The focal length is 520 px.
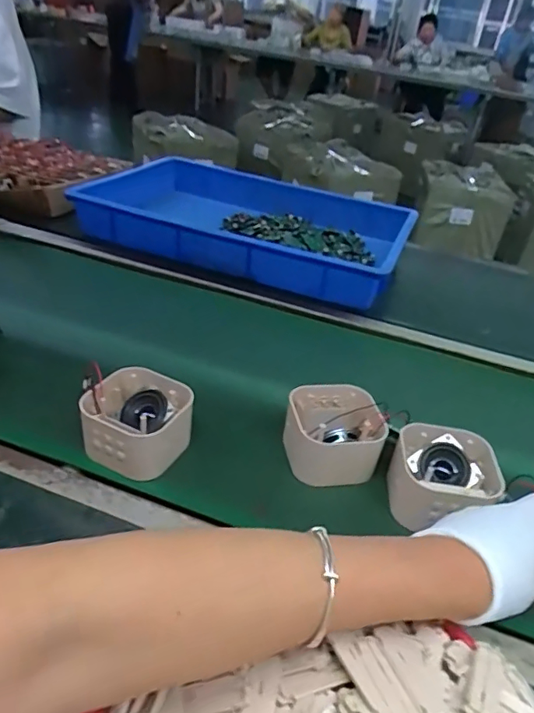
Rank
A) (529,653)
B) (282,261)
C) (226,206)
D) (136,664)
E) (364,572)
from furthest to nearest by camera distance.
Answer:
1. (226,206)
2. (282,261)
3. (529,653)
4. (364,572)
5. (136,664)

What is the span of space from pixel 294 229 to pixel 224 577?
834 millimetres

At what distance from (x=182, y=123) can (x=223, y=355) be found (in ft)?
7.390

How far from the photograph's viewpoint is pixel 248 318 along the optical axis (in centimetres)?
81.5

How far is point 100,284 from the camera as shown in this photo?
0.844 meters

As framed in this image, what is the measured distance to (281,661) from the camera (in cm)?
32.0

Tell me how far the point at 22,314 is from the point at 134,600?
0.520 meters

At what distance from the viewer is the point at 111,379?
515mm

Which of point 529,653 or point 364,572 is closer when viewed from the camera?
point 364,572

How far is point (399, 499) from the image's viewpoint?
0.478 m

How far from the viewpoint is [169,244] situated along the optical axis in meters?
0.845

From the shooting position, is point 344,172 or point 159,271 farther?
point 344,172

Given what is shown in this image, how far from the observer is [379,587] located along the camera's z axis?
0.302 m

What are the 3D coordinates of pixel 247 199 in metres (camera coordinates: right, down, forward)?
(-0.041, -0.337, 1.134)

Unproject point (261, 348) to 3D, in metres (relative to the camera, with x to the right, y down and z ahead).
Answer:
(-0.009, -0.012, 0.824)

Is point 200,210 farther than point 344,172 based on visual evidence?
No

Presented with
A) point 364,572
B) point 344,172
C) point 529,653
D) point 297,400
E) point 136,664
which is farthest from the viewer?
point 344,172

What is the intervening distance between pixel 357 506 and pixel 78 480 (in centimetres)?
26.4

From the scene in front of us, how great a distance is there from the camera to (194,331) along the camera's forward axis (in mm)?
835

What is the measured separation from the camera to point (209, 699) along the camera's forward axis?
30.8 cm

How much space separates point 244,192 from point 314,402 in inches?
27.84

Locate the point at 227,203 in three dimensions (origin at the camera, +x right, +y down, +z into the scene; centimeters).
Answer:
(-8.2, -31.8, 110.3)

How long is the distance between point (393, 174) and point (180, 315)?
1.981 m
